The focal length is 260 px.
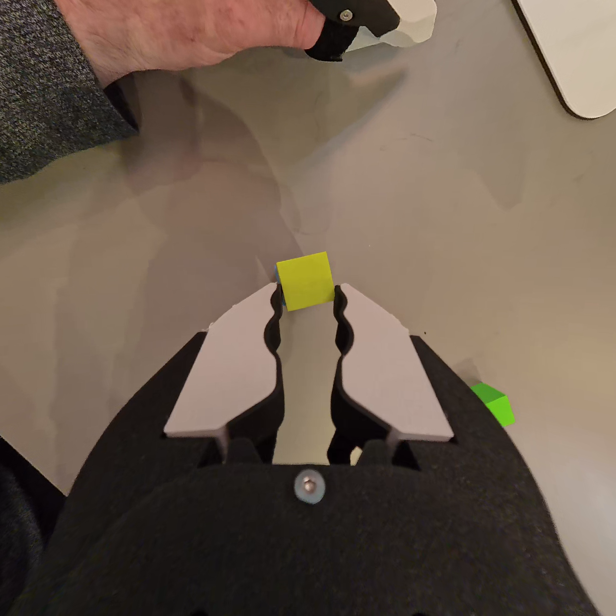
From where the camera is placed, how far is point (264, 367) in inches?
3.10

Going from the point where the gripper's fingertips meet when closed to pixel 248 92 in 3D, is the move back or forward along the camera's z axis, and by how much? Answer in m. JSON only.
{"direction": "forward", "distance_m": 0.039}

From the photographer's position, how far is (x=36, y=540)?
0.741 ft

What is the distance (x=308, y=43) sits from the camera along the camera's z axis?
0.462 feet

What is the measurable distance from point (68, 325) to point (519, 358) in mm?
367

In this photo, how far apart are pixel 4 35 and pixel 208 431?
190mm

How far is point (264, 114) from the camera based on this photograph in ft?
0.608

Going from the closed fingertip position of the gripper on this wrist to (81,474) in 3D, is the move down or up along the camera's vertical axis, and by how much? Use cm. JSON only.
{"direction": "down", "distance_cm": 4.5}

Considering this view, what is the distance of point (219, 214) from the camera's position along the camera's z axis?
19.1cm

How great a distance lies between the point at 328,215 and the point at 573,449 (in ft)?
1.043

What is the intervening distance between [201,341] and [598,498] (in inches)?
16.00

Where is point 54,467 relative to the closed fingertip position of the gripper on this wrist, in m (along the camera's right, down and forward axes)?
(-0.198, 0.135, 0.058)

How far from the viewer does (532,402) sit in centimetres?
23.6

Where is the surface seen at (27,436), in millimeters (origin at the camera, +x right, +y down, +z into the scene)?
(-212, 97, 196)

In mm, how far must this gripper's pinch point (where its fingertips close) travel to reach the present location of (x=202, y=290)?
97

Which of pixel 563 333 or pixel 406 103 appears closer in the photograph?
pixel 406 103

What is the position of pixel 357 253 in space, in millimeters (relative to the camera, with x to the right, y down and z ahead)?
(39, -43, 205)

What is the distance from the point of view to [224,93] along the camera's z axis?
0.181m

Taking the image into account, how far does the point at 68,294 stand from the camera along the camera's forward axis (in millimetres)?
187

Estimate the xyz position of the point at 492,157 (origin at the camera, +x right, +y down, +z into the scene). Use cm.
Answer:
(14.6, -11.9, 20.5)

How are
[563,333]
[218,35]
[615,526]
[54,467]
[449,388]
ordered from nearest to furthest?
[449,388], [218,35], [54,467], [563,333], [615,526]

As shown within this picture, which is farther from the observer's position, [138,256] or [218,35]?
[138,256]

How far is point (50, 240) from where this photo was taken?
0.596 ft

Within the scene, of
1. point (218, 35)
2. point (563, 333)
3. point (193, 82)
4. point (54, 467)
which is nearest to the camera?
point (218, 35)

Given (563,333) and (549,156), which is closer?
(549,156)

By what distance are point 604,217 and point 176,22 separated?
0.334 m

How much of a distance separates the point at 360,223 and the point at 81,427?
0.878ft
